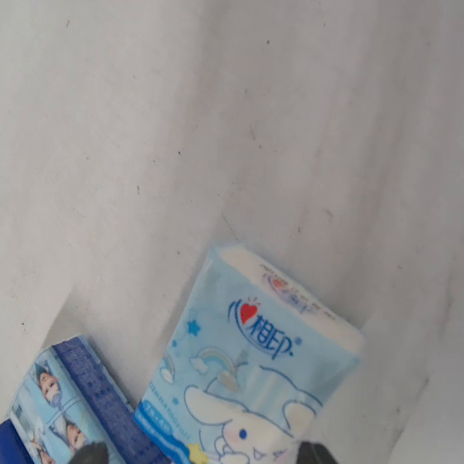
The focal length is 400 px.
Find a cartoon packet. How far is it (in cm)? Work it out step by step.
Pixel: (255, 394)
Opposite edges: (170, 338), (306, 431)
Span in the image = sqrt((306 - 170)^2 + (431 - 338)^2) = 165 px
Physical span ≈ 4.9 cm
Depth = focal length * physical span / span in the image = 400 * 4.9 / 165 = 11.9 cm
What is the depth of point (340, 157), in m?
0.126
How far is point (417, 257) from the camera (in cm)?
11.6
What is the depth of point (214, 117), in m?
0.150
